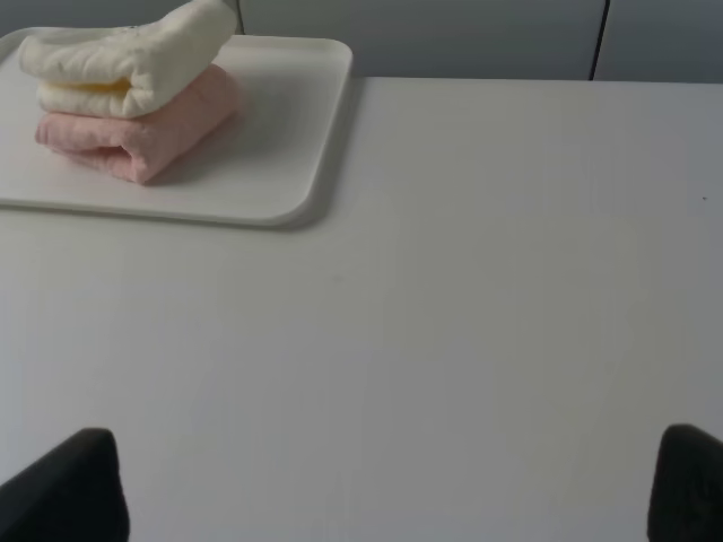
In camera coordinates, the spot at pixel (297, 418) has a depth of 0.406 meters.
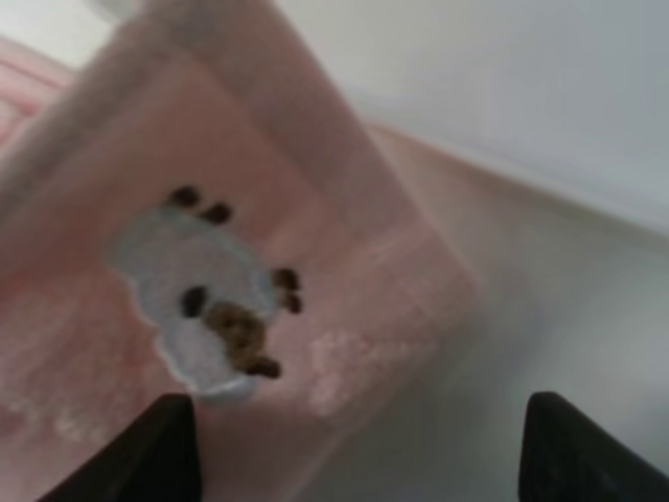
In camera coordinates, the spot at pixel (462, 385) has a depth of 0.144 meters.
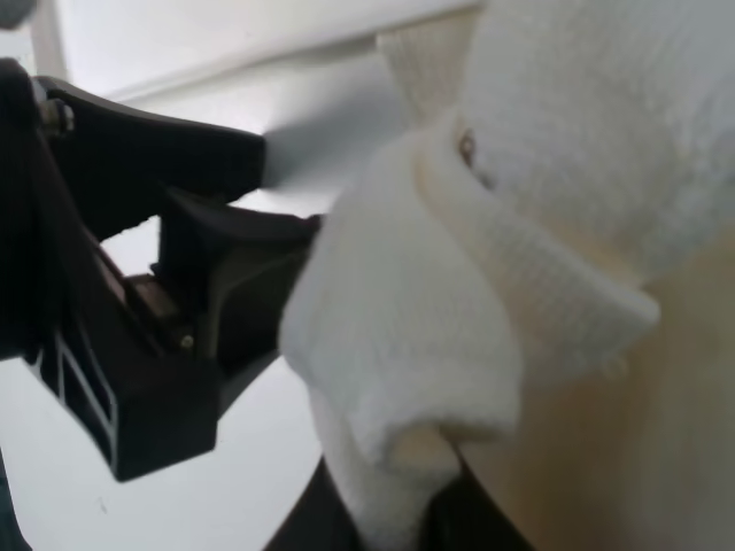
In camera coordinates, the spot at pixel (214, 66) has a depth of 0.271 meters.
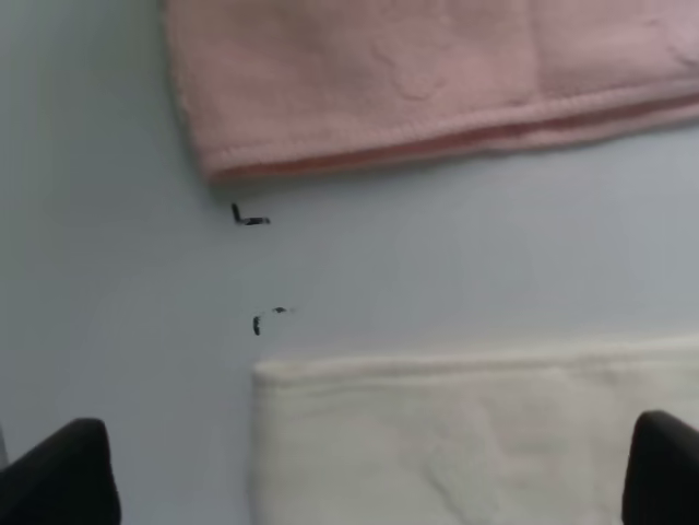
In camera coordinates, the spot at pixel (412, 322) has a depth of 0.214 meters.
